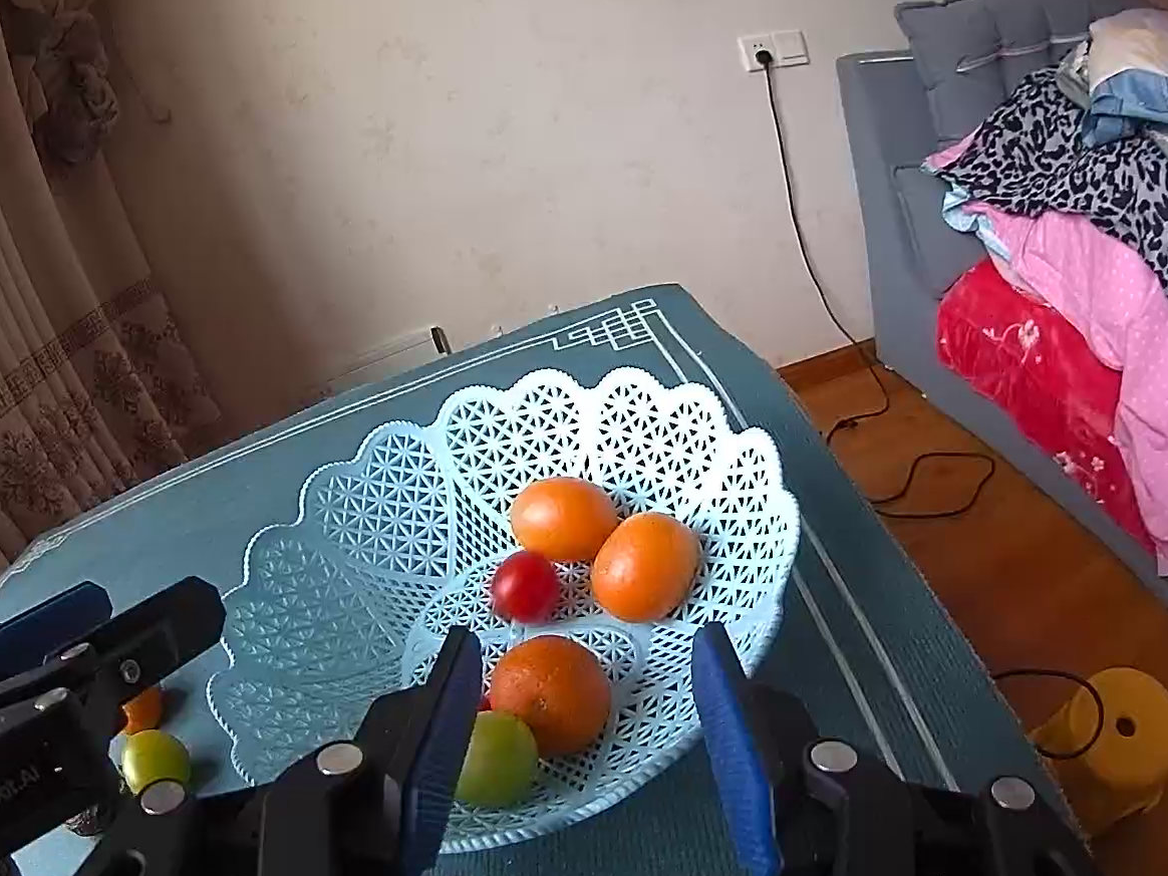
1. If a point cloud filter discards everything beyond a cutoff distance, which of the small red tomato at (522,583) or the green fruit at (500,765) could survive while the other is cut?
The green fruit.
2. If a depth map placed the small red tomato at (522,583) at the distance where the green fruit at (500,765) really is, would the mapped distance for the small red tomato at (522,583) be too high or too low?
Too low.
